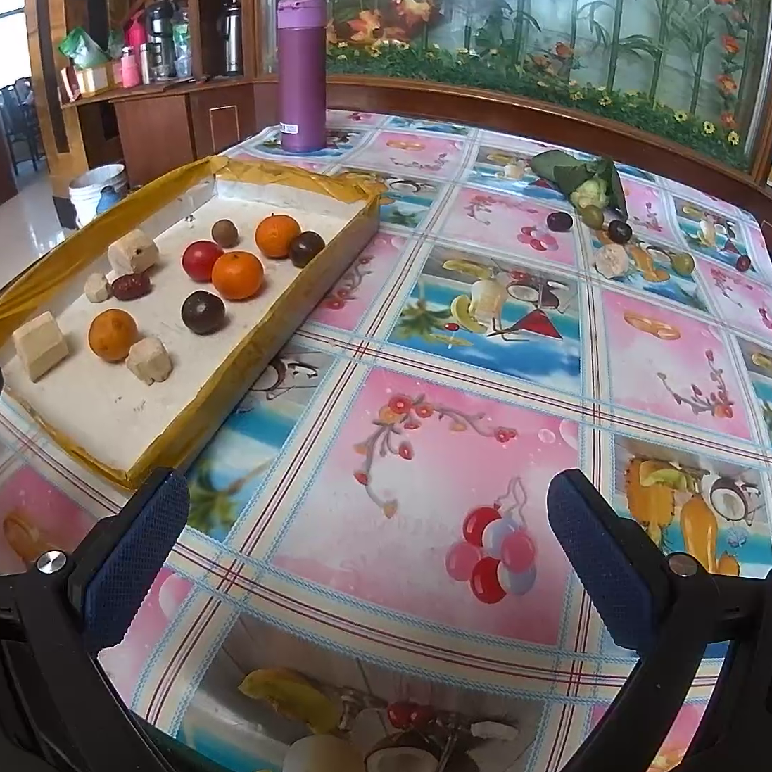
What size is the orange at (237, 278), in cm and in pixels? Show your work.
Actual size ≈ 3.3 cm
Opposite edges: (237, 250), (237, 300)
Size in the image = 300 - 250 = 50 px
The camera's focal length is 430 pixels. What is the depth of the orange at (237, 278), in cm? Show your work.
Distance = focal length × actual size / size in the image = 430 × 3.3 / 50 = 28.4 cm
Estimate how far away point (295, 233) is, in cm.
31.7
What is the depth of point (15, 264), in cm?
179.2
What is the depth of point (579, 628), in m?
0.134
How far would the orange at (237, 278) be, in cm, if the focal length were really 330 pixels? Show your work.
Distance = focal length × actual size / size in the image = 330 × 3.3 / 50 = 21.8 cm
